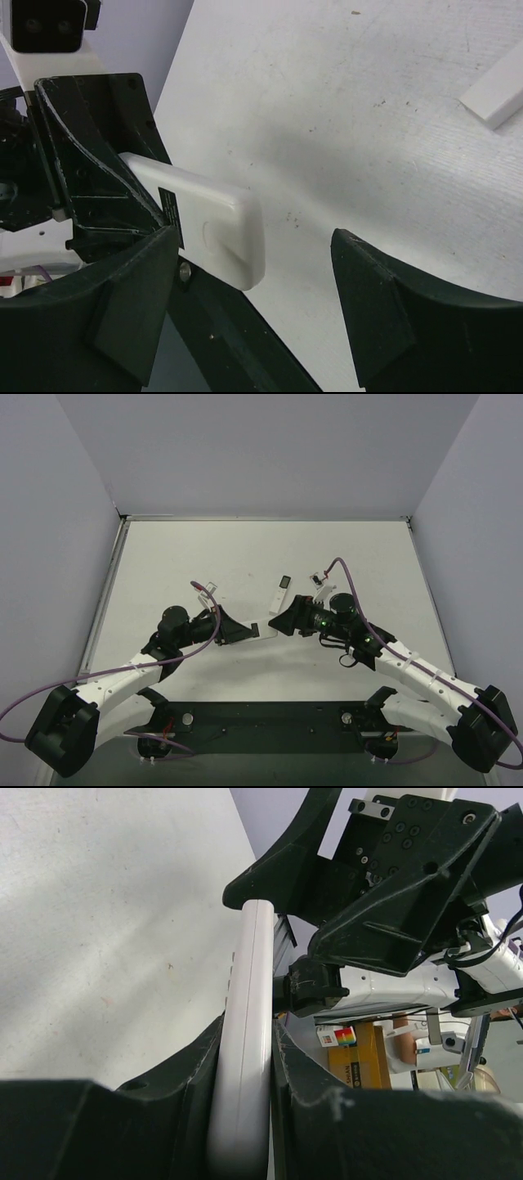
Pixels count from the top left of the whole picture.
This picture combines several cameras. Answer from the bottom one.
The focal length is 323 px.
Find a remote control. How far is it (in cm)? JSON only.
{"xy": [252, 952], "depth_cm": 13.3}
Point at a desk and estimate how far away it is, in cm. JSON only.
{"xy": [98, 935], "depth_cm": 29.4}
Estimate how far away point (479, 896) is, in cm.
24.8
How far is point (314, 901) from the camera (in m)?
0.250
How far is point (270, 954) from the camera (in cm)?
13.8
